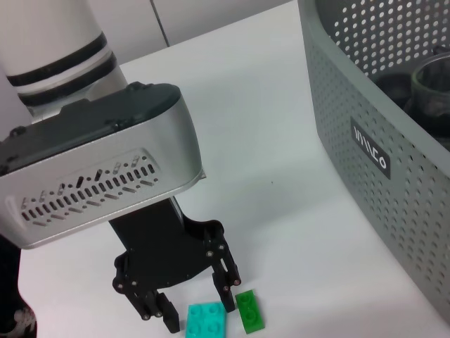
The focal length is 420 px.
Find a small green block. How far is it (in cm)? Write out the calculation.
Location: (247, 304)
Opposite edges: (240, 315), (258, 309)
Apparent span = √((258 − 240)² + (315 − 309)²) = 19 px
Physical span ≈ 1.5 cm
Distance = focal length × physical span / apparent span = 420 × 1.5 / 19 = 33.2 cm
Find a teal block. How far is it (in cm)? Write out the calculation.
Location: (207, 318)
Opposite edges: (187, 320), (226, 320)
Apparent span = 226 − 187 = 39 px
Physical span ≈ 3.3 cm
Distance = focal length × physical span / apparent span = 420 × 3.3 / 39 = 35.5 cm
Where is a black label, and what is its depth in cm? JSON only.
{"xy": [377, 155], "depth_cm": 30.0}
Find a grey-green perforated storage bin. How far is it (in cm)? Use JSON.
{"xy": [360, 40], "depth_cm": 45.2}
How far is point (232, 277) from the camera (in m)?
0.33
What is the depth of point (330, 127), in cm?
39.7
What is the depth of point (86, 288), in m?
0.41
